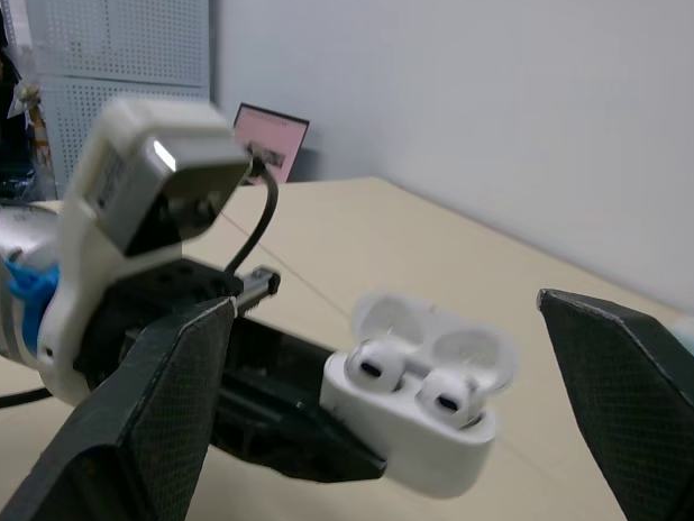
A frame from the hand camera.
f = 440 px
earbud case in frame: Yes
